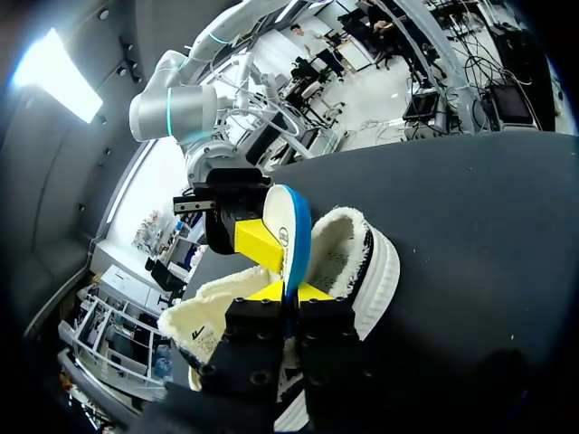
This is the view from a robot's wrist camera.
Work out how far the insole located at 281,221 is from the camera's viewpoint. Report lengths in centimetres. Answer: Approximately 11.6 cm.
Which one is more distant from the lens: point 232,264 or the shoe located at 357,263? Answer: Point 232,264.
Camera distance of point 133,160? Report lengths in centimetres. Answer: Approximately 310.6 cm.
